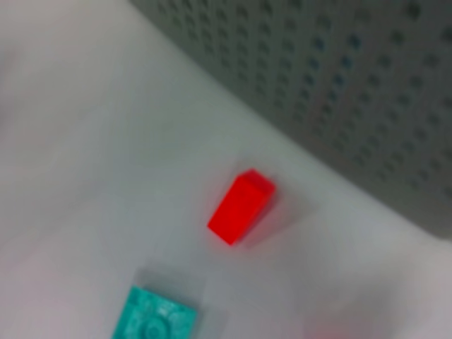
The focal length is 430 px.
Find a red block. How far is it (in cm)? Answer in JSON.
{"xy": [241, 206], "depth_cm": 19.8}
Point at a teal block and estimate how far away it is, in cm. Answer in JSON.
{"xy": [154, 318], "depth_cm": 19.5}
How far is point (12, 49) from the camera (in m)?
0.241
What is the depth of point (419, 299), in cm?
20.0
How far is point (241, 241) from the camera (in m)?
0.210
